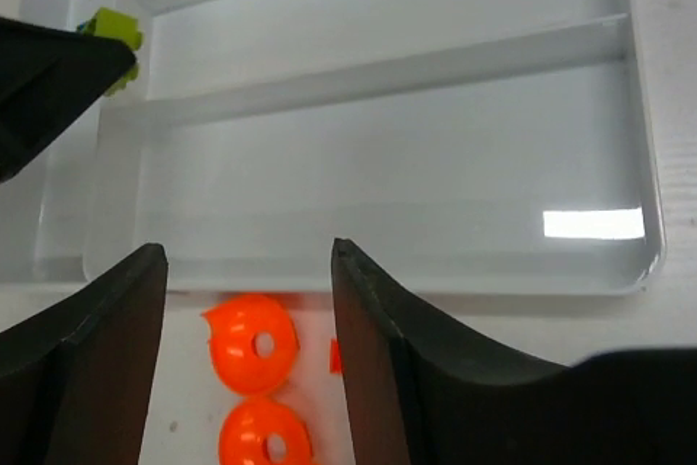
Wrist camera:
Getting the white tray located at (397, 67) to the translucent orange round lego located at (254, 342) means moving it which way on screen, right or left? left
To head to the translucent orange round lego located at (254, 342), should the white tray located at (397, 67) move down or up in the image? down
